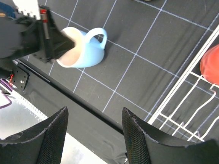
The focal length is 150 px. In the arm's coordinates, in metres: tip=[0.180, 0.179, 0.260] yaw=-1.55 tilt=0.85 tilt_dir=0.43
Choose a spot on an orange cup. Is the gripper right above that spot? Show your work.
Orange cup: pixel (210, 64)
Spot straight below the gripper: (137, 88)
Gap right in the image: about 0.133 m
Gap up in the image: about 0.053 m
Image right, in the arm's axes = (cos(yaw), sin(yaw)) = (cos(-1.55), sin(-1.55)) = (0.021, -1.000)
Image up, in the arm's axes = (-sin(yaw), cos(yaw)) = (1.000, 0.021)
Move = gap right * image right + gap up * image up = 0.133 * (0.021, -1.000) + 0.053 * (1.000, 0.021) = (0.056, -0.132) m
New position = tip + move = (0.180, 0.179) + (0.056, -0.132) = (0.236, 0.047) m
Length of the move = sqrt(0.056^2 + (-0.132)^2) = 0.143 m
Lined up (within 0.02 m)? 0.143 >= 0.02, so no
